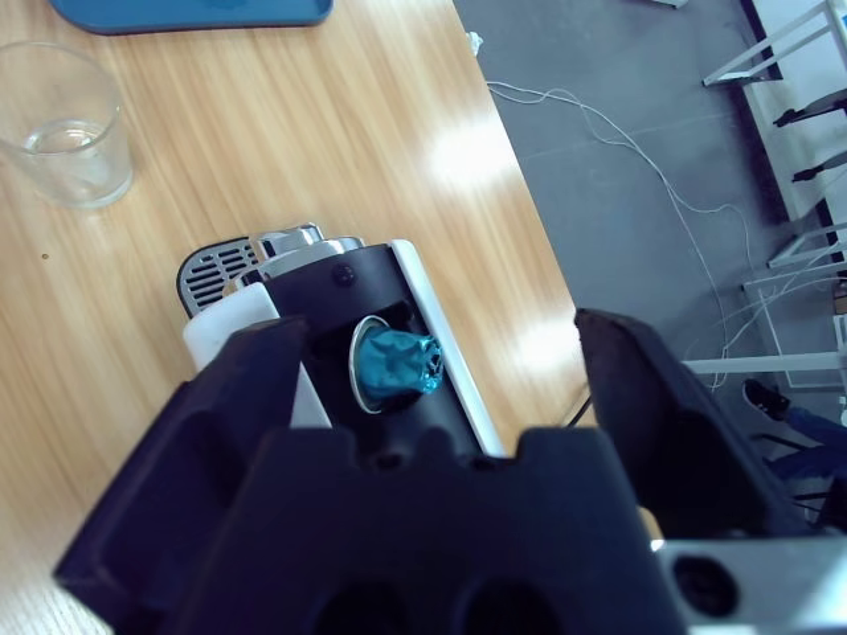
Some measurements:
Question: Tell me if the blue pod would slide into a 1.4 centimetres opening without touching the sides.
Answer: no

